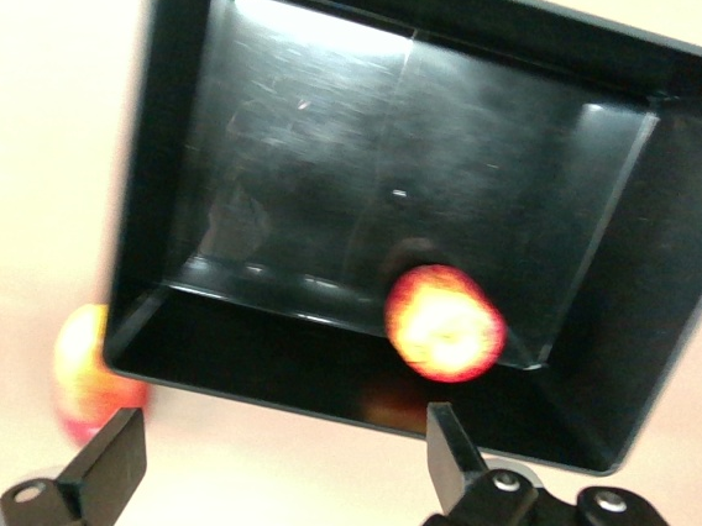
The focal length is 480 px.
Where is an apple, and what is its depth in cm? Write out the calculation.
Position in the image: (445, 329)
Edge pixels: (403, 275), (482, 374)
Size in pixels = sqrt((482 - 403)**2 + (374 - 275)**2) = 127 px
Real size ~ 8.2 cm
Distance = focal length * real size / size in pixels = 480 * 8.2 / 127 = 31.0 cm
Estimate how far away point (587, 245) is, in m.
0.349
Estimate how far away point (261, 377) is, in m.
0.290
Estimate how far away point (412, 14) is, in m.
0.287
